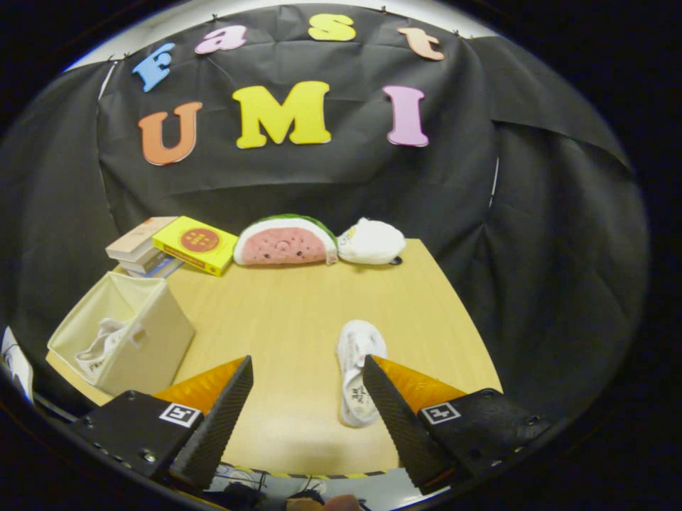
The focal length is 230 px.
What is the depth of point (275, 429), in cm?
24.3
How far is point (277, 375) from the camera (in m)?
0.341
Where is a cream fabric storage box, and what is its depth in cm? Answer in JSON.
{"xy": [134, 300], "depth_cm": 39.0}
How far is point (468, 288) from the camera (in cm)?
93.1
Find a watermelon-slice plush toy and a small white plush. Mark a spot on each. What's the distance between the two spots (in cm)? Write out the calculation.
Watermelon-slice plush toy: pixel (289, 238), depth ≈ 61.0 cm
Small white plush: pixel (371, 242), depth ≈ 59.8 cm
Gap in the image plane ≈ 22.0 cm
Depth gap = 61.0 - 59.8 = 1.2 cm
Distance = √(gap in the image plane² + depth gap²) = √(22.0² + 1.2²) = 22.0 cm
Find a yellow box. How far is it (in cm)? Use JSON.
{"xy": [191, 240], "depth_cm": 63.9}
